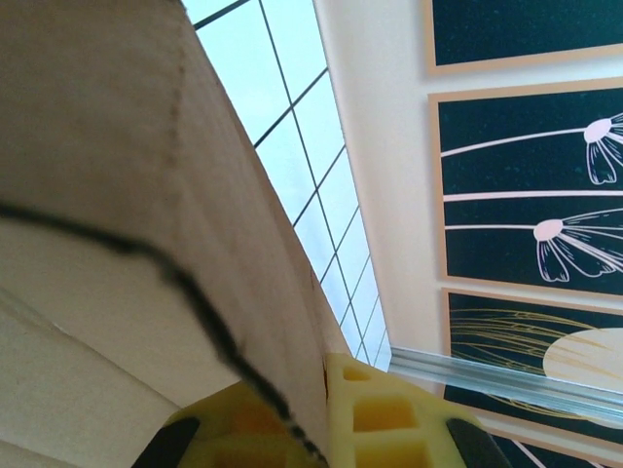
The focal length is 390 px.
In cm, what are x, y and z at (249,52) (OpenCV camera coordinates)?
(-4.9, -15.0, 31.2)

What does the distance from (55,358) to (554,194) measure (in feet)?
1.756

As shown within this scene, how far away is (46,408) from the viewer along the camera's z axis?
18.7 centimetres

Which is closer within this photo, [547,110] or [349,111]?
[547,110]

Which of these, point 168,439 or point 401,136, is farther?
point 401,136

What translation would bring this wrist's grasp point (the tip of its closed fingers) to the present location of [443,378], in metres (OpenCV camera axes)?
(0.279, 0.264, 0.709)

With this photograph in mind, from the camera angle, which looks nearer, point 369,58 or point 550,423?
point 369,58

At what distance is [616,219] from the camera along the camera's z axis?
0.473 meters

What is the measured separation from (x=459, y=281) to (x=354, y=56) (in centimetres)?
39.9

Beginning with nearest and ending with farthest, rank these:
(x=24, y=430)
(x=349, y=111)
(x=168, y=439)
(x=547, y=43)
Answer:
(x=168, y=439) → (x=24, y=430) → (x=547, y=43) → (x=349, y=111)

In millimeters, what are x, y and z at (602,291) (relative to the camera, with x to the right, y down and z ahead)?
(423, 79, 551)

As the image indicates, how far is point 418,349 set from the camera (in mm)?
832

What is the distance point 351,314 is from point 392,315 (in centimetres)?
24.0

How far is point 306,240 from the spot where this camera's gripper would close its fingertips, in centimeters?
33.1

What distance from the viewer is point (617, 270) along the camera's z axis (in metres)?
0.519

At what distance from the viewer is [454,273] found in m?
0.639

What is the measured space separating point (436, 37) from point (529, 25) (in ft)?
0.287

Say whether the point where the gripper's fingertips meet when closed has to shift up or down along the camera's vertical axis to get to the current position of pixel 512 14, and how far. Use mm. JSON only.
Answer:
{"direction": "up", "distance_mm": 252}

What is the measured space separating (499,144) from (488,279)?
24.5 centimetres

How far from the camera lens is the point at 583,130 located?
419mm

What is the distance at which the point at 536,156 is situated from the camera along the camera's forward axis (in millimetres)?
457

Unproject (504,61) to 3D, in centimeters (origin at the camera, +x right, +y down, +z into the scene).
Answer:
(20.7, -18.4, 40.4)

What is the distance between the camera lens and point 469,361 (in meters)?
0.789

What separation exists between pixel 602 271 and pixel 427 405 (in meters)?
0.602

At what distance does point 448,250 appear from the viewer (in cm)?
61.0

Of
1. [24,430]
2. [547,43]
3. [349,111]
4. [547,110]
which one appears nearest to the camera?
[24,430]

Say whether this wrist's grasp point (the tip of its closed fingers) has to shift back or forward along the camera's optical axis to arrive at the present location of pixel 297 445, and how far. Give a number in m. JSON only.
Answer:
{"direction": "back", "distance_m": 0.037}
